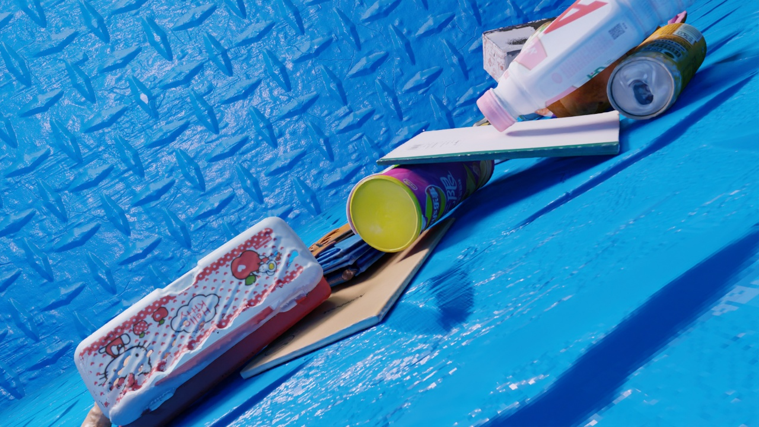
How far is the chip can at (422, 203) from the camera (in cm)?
56.6
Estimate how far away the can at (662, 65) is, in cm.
51.1
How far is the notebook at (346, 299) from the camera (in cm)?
49.2
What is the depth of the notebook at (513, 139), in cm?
52.9
